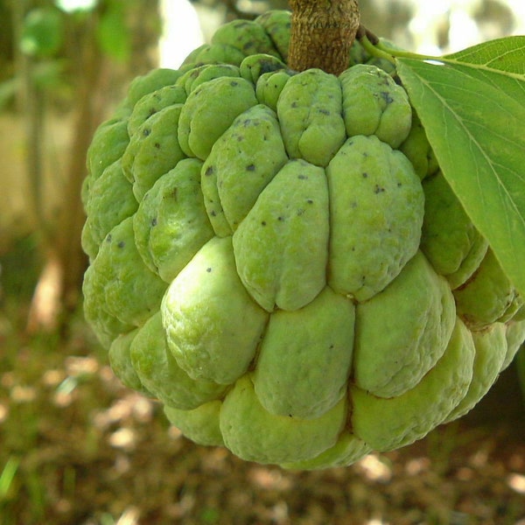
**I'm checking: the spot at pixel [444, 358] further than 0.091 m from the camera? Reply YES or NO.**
YES

